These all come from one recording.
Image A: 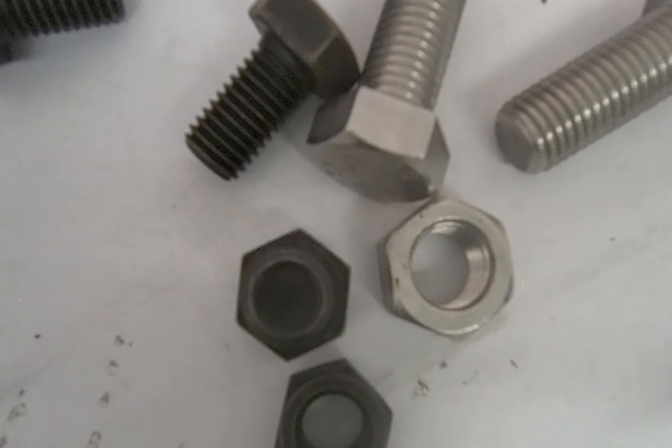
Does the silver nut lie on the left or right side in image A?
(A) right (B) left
A

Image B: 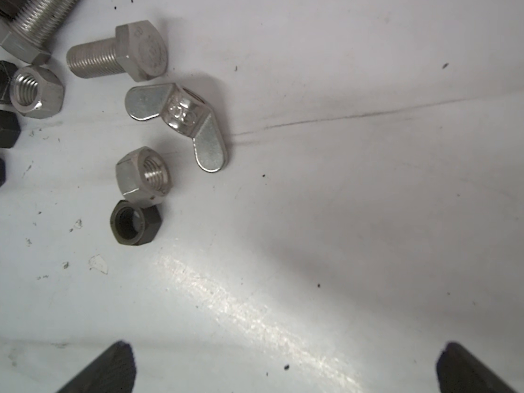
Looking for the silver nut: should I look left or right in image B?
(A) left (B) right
A

